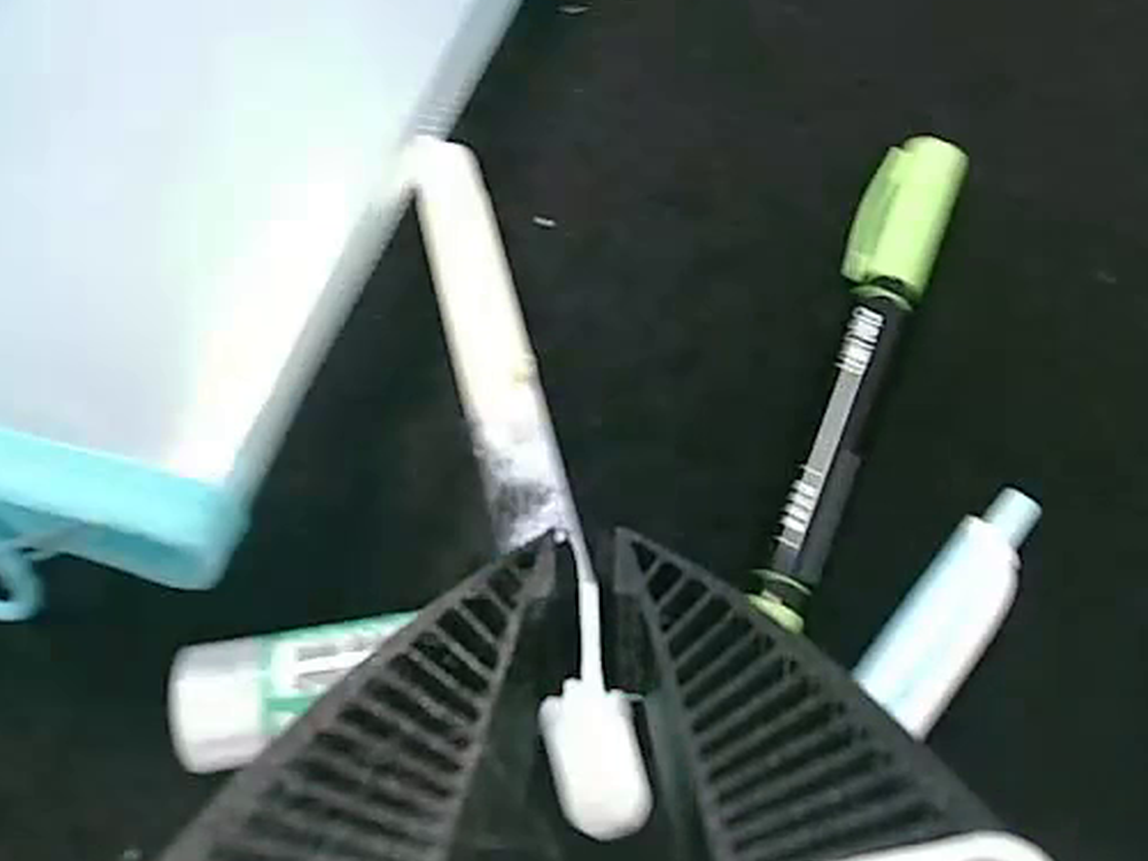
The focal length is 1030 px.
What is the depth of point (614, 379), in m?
0.199
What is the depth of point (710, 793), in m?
0.091
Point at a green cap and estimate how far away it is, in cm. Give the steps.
Location: (896, 233)
Edges: (864, 198), (944, 226)
Span in the image = sqrt((944 - 864)**2 + (226 - 198)**2) = 85 px
Physical span ~ 1.8 cm
Distance from the camera = focal length * physical span / span in the image = 1030 * 1.8 / 85 = 21.8 cm
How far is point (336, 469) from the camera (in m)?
0.186
